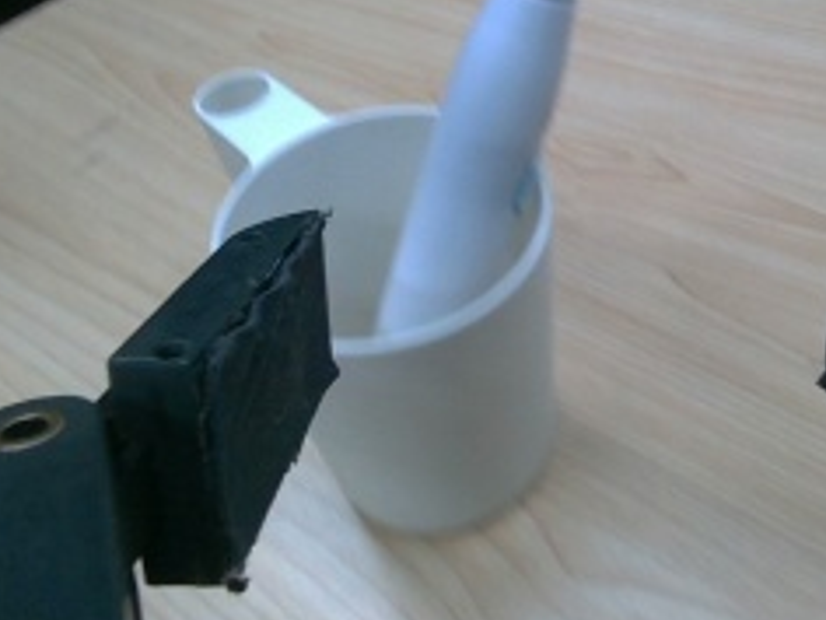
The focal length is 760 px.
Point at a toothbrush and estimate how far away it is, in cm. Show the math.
Location: (484, 148)
Edges: (462, 48), (559, 78)
Size in pixels = sqrt((559 - 462)^2 + (78 - 48)^2) = 102 px
Physical size ≈ 2.1 cm
Depth = focal length * physical size / size in pixels = 760 * 2.1 / 102 = 15.6 cm
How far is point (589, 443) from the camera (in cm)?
23.2
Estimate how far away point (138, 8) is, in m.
0.458
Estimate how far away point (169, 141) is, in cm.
36.0
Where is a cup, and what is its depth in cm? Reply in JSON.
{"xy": [439, 411], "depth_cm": 16.7}
